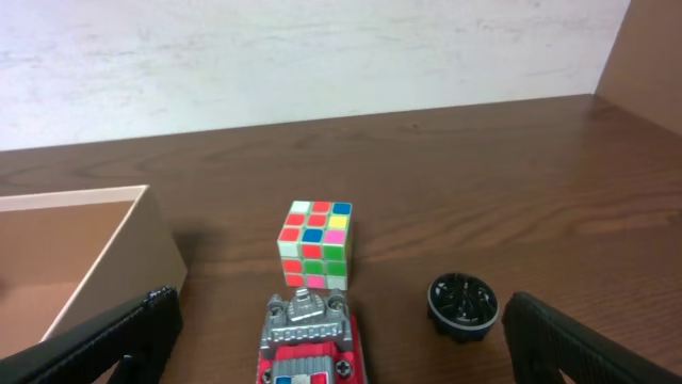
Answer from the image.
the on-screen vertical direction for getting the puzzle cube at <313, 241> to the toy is down
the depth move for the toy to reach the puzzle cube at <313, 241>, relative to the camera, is farther
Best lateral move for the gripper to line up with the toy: left.
